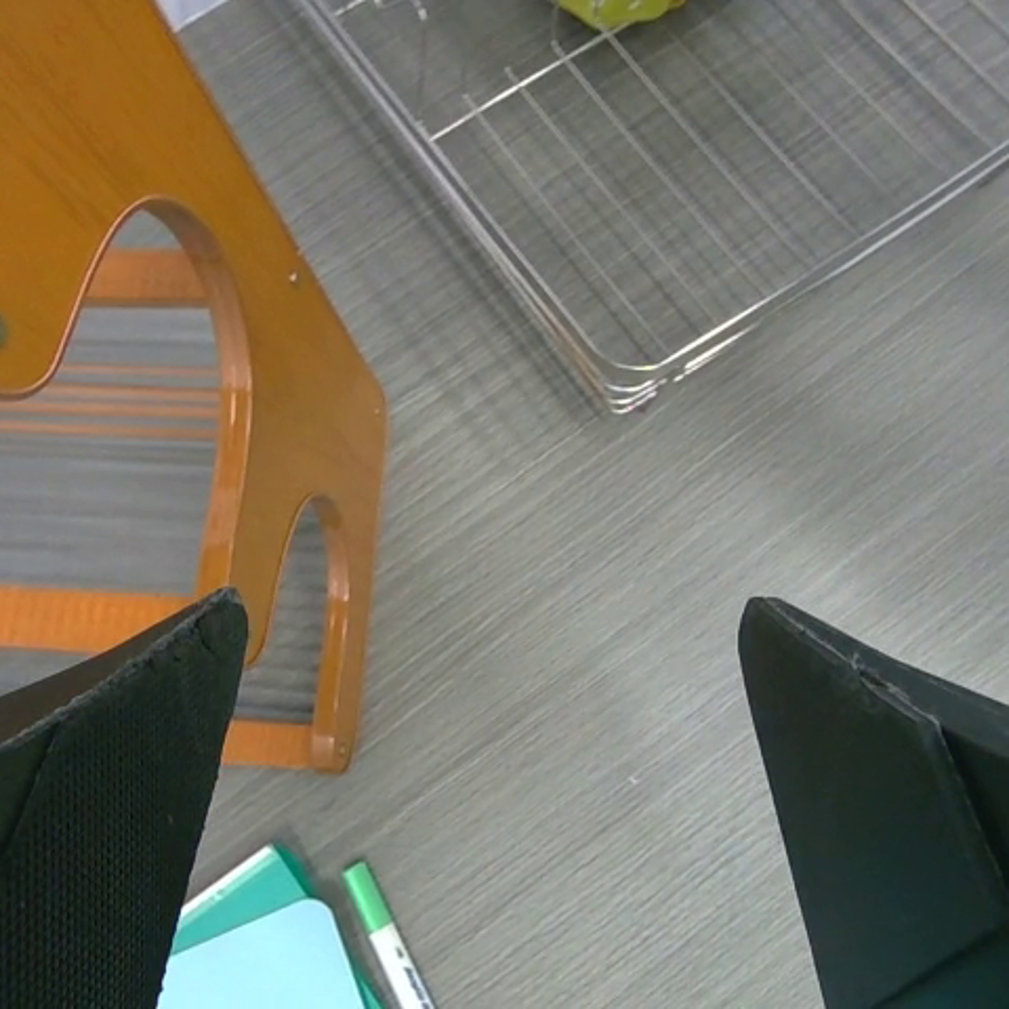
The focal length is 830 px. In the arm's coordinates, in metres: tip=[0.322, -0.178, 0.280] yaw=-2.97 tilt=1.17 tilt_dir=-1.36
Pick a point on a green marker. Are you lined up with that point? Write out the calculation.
Green marker: at (402, 976)
Going straight down, the gripper lands at: (554, 700)
Error right in the image ≈ -0.070 m
Error up in the image ≈ -0.121 m
Image right, in the arm's axes = (cos(yaw), sin(yaw)) = (cos(-2.97), sin(-2.97)) = (-0.985, -0.171)
Image up, in the arm's axes = (-sin(yaw), cos(yaw)) = (0.171, -0.985)
Move = error right × image right + error up × image up = -0.070 × (-0.985, -0.171) + (-0.121) × (0.171, -0.985) = (0.048, 0.131) m
New position = tip + move = (0.322, -0.178) + (0.048, 0.131) = (0.370, -0.047) m
Distance to move = √(0.048² + 0.131²) = 0.140 m
Lined up (within 0.02 m)? 0.140 ≥ 0.02, so no
